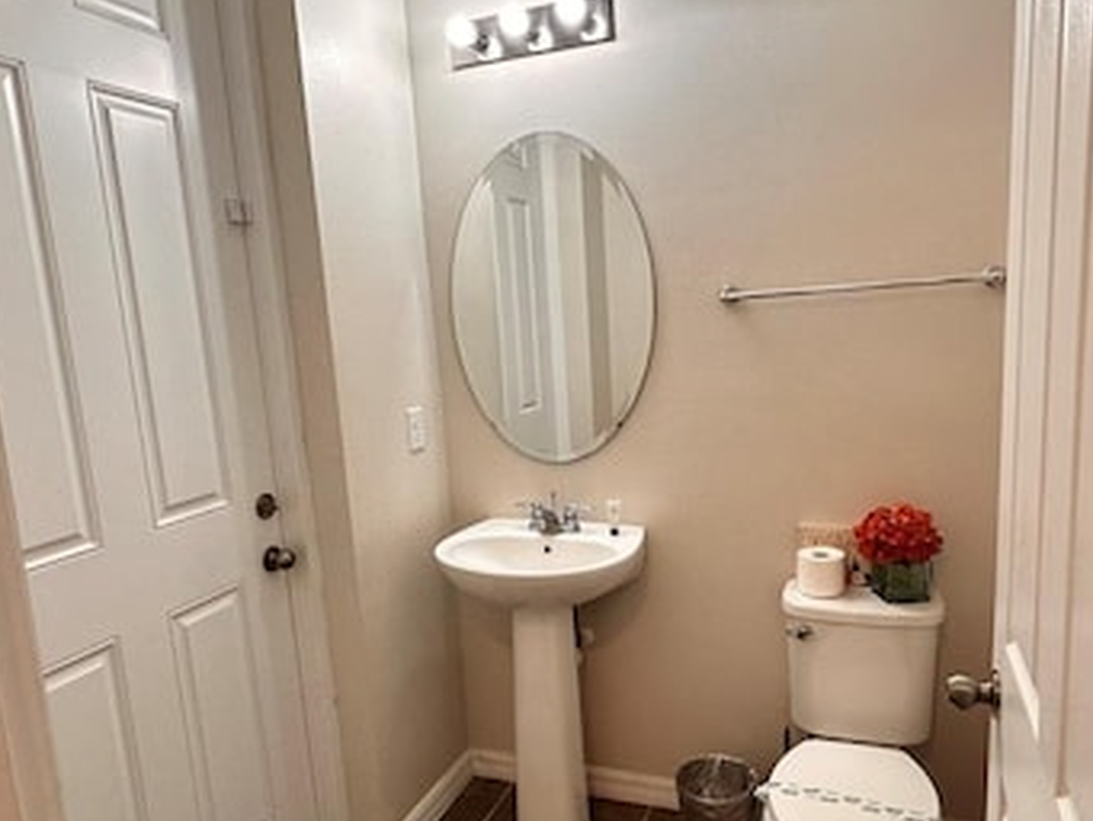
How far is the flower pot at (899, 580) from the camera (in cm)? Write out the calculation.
Edge pixels: (865, 579), (933, 577)
True size ~ 15.1 cm
Size in pixels = sqrt((933 - 865)**2 + (579 - 577)**2) = 68 px
Focal length ~ 820 px
Distance = focal length * true size / size in pixels = 820 * 15.1 / 68 = 182.1 cm
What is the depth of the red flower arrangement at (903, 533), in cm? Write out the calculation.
Edge pixels: (852, 536), (943, 536)
True size ~ 19.9 cm
Size in pixels = 943 - 852 = 91 px
Distance = focal length * true size / size in pixels = 820 * 19.9 / 91 = 179.3 cm
